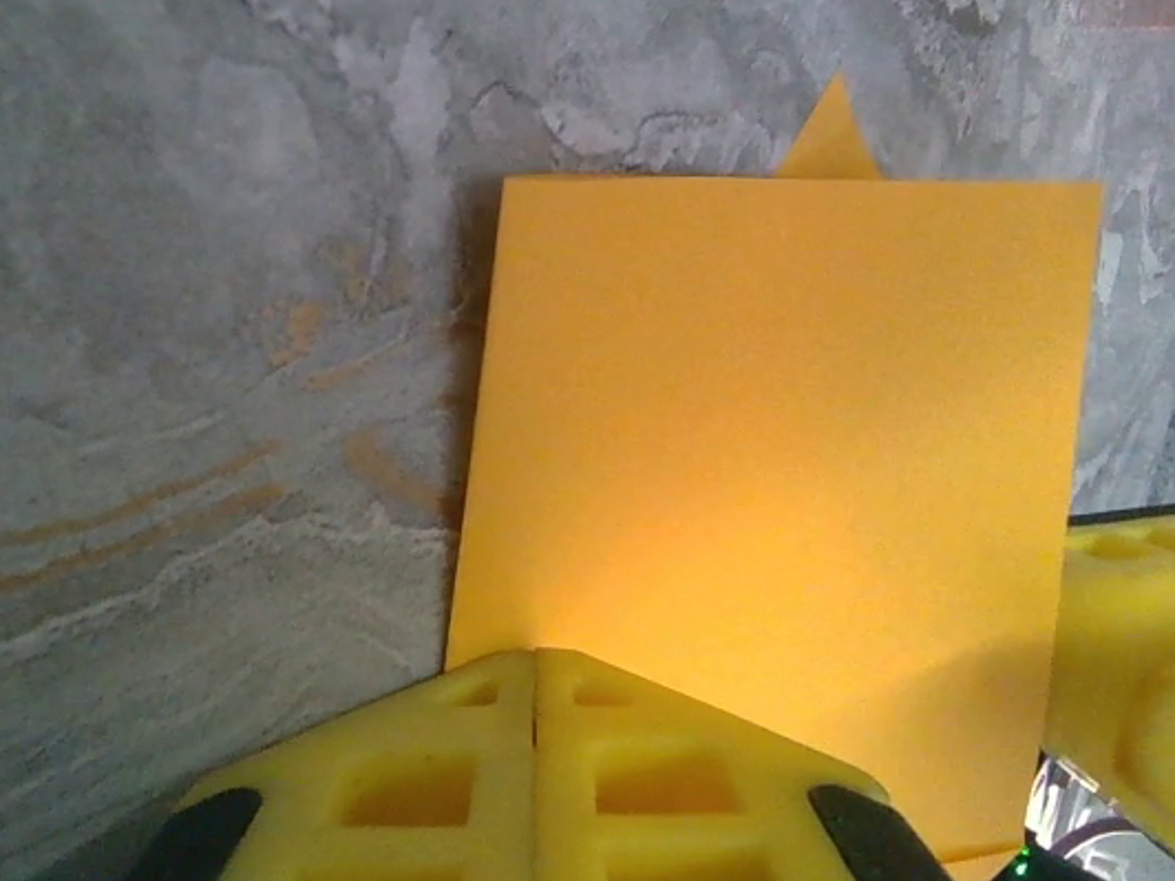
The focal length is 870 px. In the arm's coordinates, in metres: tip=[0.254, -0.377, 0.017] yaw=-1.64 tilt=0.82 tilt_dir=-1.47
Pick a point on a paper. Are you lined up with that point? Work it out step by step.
Paper: pixel (774, 451)
Spot straight below the gripper: (516, 692)
Error right in the picture ≈ 0.031 m
Error up in the picture ≈ 0.021 m
Picture right, in the arm's axes = (cos(yaw), sin(yaw)) = (cos(-1.64), sin(-1.64)) = (-0.069, -0.998)
Picture up, in the arm's axes = (-sin(yaw), cos(yaw)) = (0.998, -0.069)
Move = error right × picture right + error up × picture up = 0.031 × (-0.069, -0.998) + 0.021 × (0.998, -0.069) = (0.019, -0.032) m
New position = tip + move = (0.254, -0.377) + (0.019, -0.032) = (0.273, -0.409) m
Length of the move = √(0.019² + (-0.032)²) = 0.037 m
Lined up (within 0.02 m)? 0.037 ≥ 0.02, so no
